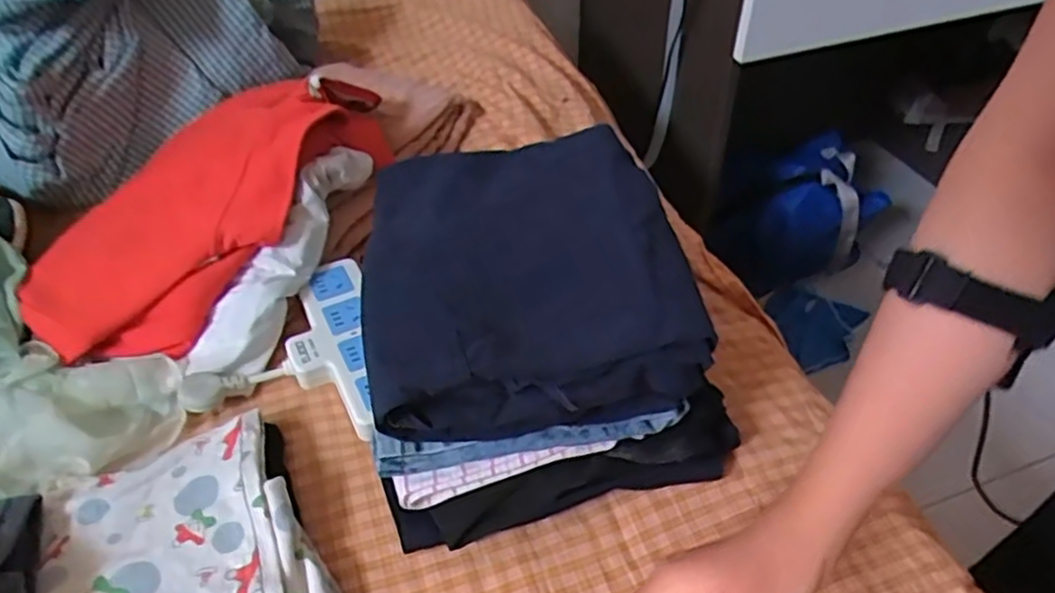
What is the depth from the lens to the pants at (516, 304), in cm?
47.7
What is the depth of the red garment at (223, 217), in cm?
63.3
